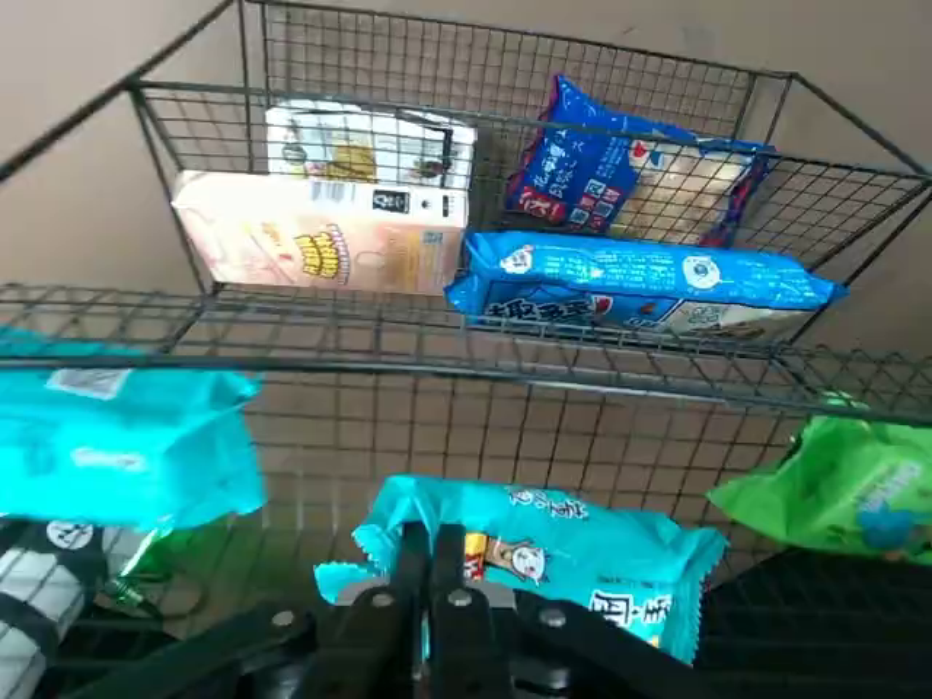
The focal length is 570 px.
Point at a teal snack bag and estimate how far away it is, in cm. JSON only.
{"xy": [626, 564], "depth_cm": 14.7}
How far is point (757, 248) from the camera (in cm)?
52.4
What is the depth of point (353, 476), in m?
0.634
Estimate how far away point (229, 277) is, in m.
0.353
